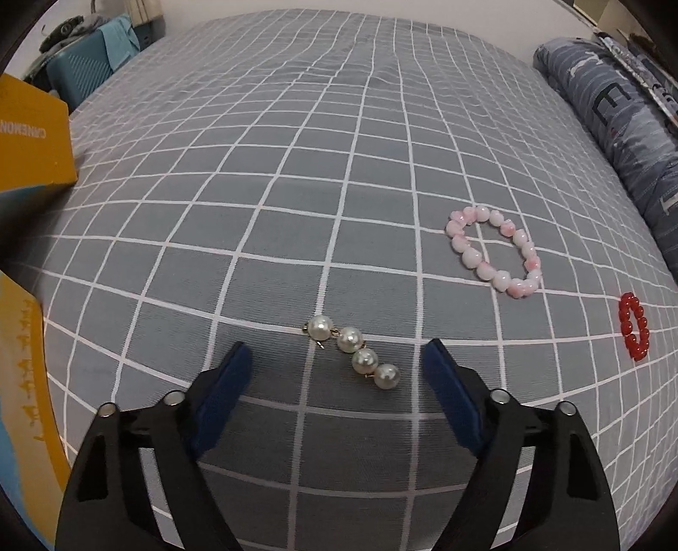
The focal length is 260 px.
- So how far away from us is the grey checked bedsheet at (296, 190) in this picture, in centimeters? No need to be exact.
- roughly 17cm
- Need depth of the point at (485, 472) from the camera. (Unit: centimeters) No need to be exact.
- roughly 4cm
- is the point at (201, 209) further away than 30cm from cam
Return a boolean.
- false
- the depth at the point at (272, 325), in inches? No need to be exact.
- roughly 5in
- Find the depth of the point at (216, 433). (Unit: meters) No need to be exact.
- roughly 0.07m
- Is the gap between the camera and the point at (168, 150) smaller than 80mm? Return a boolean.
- false
